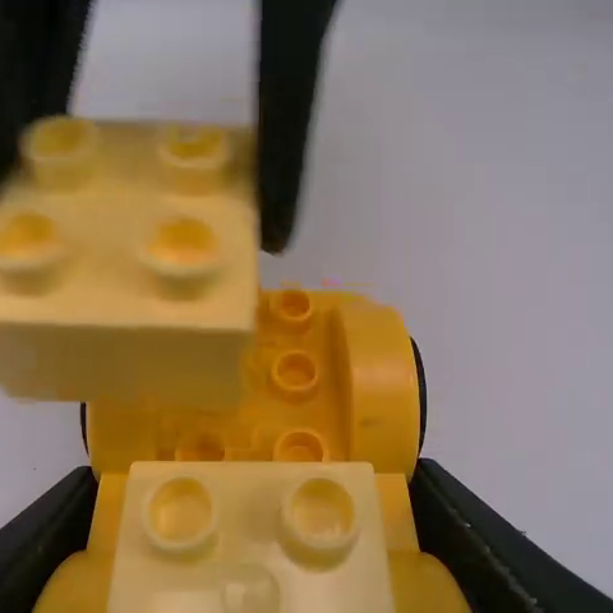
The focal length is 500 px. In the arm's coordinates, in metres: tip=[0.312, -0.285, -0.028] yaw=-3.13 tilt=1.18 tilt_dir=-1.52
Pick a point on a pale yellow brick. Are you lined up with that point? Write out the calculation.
Pale yellow brick: pixel (252, 529)
Where the gripper would land if lowered straight down: (253, 492)
Offset right in the picture ≈ 0.003 m
Offset up in the picture ≈ -0.016 m
Picture right, in the arm's axes = (cos(yaw), sin(yaw)) = (cos(-3.13), sin(-3.13)) = (-1.000, -0.012)
Picture up, in the arm's axes = (-sin(yaw), cos(yaw)) = (0.012, -1.000)
Move = offset right × picture right + offset up × picture up = 0.003 × (-1.000, -0.012) + (-0.016) × (0.012, -1.000) = (-0.003, 0.016) m
New position = tip + move = (0.312, -0.285) + (-0.003, 0.016) = (0.309, -0.269) m
Length of the move = √((-0.003)² + 0.016²) = 0.016 m
Lined up (within 0.02 m)? 0.016 < 0.02, so yes
